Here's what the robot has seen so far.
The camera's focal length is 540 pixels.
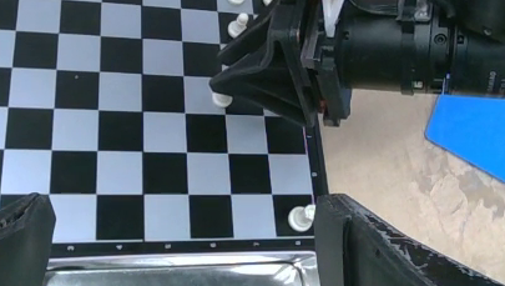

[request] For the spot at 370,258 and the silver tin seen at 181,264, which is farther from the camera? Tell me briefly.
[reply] My answer is the silver tin seen at 181,264.
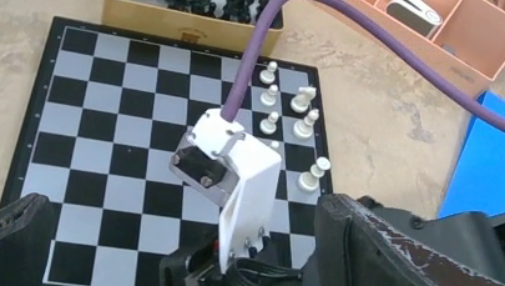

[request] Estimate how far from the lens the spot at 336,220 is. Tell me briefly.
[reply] Estimated at 13.4 cm.
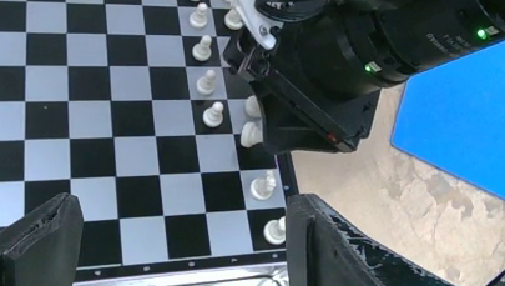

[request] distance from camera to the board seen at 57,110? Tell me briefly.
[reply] It's 39.5 cm away.
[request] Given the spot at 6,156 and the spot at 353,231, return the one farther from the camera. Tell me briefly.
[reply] It would be the spot at 6,156.
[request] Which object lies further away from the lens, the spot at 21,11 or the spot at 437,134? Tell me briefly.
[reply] It would be the spot at 437,134.
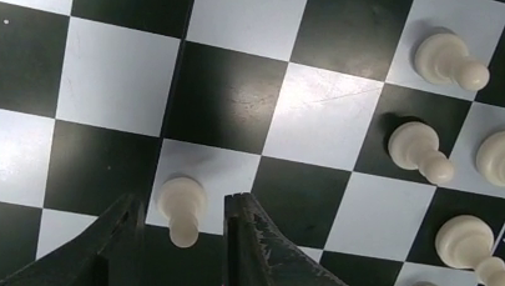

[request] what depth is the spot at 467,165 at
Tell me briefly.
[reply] Its depth is about 18.7 cm.
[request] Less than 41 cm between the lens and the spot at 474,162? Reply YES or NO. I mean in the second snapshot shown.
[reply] NO
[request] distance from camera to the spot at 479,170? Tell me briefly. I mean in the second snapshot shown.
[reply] I'd say 59.7 cm.
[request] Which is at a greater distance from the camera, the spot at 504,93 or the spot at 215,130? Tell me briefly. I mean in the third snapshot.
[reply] It would be the spot at 504,93.
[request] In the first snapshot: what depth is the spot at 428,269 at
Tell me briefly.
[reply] The depth is 9.5 cm.
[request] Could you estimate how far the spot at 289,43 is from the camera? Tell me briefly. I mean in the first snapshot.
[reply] Its depth is about 27.6 cm.
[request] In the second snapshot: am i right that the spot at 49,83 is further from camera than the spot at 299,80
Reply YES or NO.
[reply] NO
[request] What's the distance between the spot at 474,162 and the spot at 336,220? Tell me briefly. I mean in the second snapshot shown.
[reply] approx 51.5 cm
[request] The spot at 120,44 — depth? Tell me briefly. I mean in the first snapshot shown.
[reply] 41.0 cm.
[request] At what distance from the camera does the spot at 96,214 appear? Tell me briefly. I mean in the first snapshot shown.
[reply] I'd estimate 36.1 cm.
